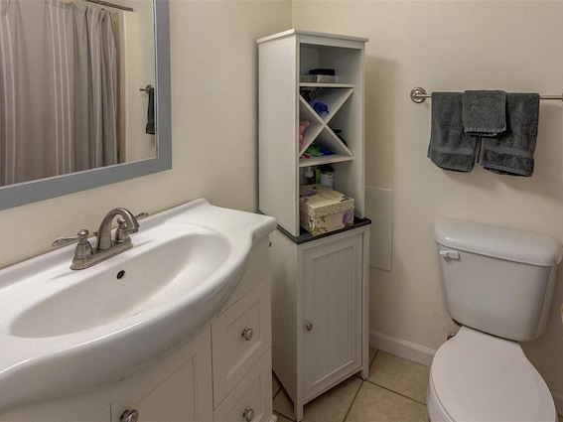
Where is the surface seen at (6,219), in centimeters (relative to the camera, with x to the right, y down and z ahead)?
(-65, 2, 98)

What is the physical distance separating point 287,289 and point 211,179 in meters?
0.54

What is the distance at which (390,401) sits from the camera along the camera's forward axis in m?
1.80

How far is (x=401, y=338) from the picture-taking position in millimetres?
2053

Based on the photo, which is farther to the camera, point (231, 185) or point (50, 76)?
point (231, 185)

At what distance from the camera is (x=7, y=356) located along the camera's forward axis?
0.67m

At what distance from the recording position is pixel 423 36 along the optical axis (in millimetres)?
1718

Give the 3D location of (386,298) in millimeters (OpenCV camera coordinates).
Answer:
(526, 436, 2055)

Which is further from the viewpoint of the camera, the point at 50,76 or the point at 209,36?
the point at 209,36

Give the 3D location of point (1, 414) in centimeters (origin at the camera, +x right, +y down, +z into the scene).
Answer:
(-43, 31, 64)

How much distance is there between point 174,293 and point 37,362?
51cm

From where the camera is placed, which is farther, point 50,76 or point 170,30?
point 170,30

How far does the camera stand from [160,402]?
95 cm

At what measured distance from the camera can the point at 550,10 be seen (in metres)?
1.46

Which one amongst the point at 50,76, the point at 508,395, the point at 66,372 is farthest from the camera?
the point at 508,395

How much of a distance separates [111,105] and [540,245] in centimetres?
153

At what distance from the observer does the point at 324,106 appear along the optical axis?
1735mm

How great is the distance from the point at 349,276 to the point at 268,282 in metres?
0.52

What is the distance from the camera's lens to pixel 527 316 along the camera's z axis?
1.50m

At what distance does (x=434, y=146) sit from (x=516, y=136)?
292 mm

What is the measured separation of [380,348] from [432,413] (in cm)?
84

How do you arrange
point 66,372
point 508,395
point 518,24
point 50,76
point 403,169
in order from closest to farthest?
point 66,372, point 50,76, point 508,395, point 518,24, point 403,169

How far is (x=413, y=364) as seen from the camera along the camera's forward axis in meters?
2.02
